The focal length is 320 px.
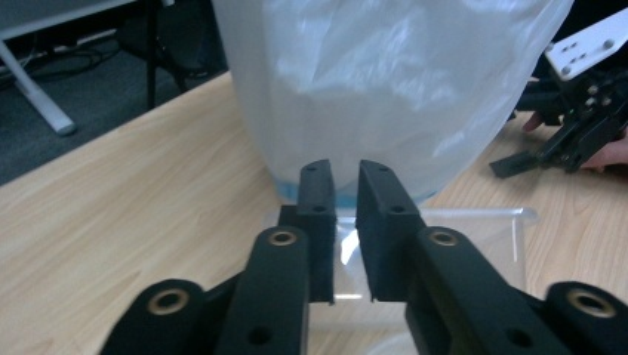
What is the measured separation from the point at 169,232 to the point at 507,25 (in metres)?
0.298

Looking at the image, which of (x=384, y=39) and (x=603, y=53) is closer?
(x=384, y=39)

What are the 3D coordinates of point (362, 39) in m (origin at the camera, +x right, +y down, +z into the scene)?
(0.023, -0.063, 0.145)

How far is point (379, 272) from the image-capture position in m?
0.081

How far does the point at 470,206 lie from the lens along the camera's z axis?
0.327 metres

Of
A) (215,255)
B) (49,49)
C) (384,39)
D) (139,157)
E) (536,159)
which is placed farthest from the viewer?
(49,49)

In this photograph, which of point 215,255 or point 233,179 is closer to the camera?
point 215,255

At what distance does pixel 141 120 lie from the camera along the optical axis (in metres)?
0.407

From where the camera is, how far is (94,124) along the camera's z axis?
4.262ft

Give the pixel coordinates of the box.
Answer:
(474, 237)

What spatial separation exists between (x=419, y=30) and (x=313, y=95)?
0.056m

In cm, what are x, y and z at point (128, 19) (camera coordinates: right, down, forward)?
(-102.6, -87.7, 177.1)

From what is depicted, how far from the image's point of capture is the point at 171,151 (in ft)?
1.218

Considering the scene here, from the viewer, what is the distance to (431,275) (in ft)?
0.206

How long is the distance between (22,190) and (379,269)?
1.327 feet

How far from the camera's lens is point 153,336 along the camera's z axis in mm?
50

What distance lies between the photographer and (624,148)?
0.304 meters

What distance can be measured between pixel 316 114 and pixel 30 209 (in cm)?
32.2
